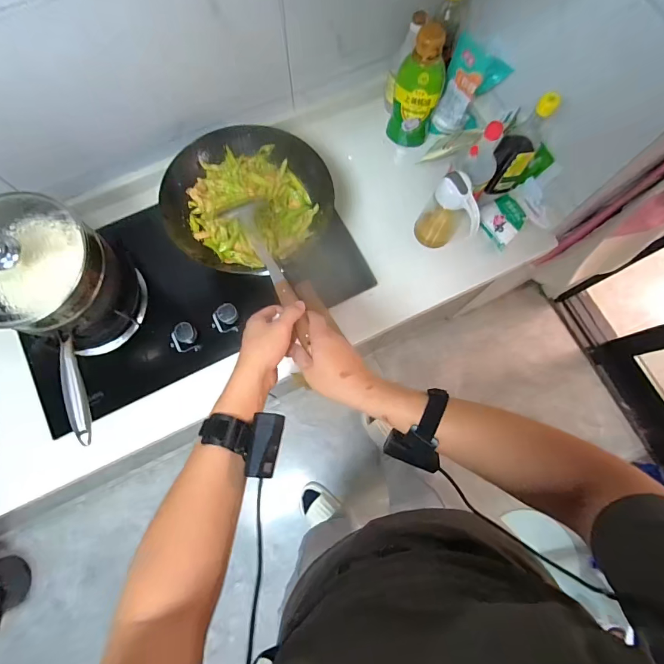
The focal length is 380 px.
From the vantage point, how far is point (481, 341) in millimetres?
1941

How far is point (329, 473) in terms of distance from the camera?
5.371 feet

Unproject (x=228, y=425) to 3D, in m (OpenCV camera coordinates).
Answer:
(-0.120, 0.108, 0.444)

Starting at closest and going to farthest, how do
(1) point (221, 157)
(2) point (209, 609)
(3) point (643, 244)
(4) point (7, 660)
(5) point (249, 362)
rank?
(2) point (209, 609)
(5) point (249, 362)
(1) point (221, 157)
(3) point (643, 244)
(4) point (7, 660)

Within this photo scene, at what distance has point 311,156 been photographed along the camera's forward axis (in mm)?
771

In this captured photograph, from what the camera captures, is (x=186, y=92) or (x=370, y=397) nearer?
(x=370, y=397)

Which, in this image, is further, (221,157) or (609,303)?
(609,303)

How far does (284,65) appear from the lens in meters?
0.827

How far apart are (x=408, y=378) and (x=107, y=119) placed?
1.407m

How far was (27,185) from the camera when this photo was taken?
778 millimetres

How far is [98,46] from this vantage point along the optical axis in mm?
703

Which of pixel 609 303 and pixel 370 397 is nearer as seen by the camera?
pixel 370 397

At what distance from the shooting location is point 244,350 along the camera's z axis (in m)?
0.494

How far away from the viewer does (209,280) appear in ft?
3.321

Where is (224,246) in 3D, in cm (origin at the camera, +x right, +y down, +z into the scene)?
(-21.4, -17.0, 76.4)

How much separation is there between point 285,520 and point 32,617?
1.130 meters

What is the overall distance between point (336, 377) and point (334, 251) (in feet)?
1.236

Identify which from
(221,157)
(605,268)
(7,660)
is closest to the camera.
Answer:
(221,157)

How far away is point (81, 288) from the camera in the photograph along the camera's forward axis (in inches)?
25.87

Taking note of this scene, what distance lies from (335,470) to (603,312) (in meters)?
1.479

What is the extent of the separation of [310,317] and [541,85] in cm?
71.8

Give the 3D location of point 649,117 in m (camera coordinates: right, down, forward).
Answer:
(0.519, -0.350, 0.626)

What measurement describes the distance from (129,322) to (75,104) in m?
0.437
